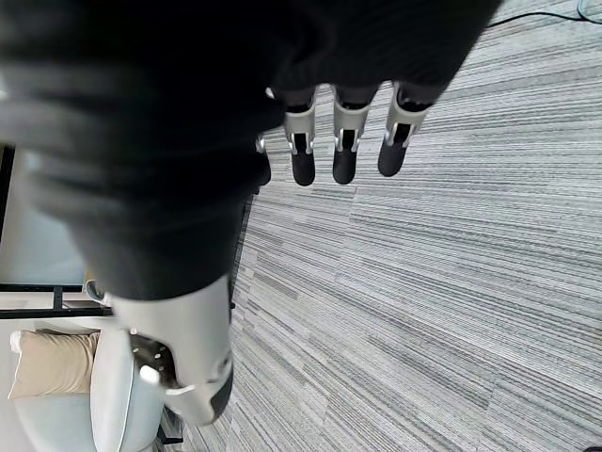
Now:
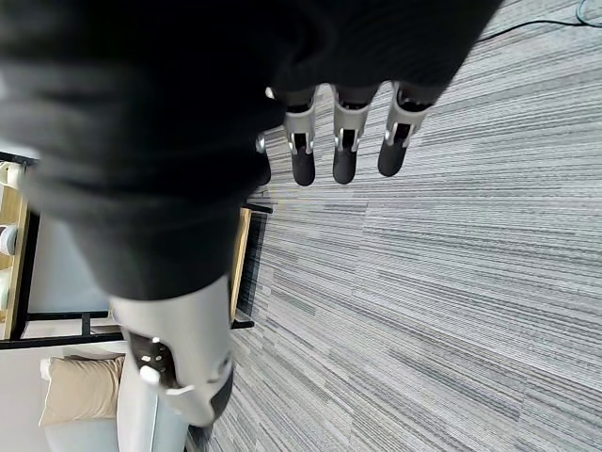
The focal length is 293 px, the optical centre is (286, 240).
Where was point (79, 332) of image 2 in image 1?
[51, 306]
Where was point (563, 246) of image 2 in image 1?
[544, 243]
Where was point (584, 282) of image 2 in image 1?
[561, 279]
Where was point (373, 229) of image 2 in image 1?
[360, 216]
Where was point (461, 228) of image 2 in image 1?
[446, 220]
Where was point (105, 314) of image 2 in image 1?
[79, 288]
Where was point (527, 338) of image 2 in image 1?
[501, 331]
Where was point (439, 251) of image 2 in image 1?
[423, 242]
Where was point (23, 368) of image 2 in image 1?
out of view
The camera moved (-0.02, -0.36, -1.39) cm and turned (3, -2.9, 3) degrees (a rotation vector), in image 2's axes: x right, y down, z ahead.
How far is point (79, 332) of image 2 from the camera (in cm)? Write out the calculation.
Same point in image 1: (51, 306)
Lens distortion: small
Without the rotation = (51, 306) rotated by (-3, 2.9, -3) degrees = (75, 331)
Disparity in x = 75 - 79 = -4 px, too small to triangulate
Depth ~ 108.0 cm
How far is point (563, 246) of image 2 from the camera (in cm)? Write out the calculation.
Same point in image 1: (544, 243)
Lens distortion: small
Without the rotation = (544, 243) rotated by (-3, 2.9, -3) degrees = (572, 244)
Disparity in x = 572 - 563 = 9 px, too small to triangulate
Depth ~ 48.1 cm
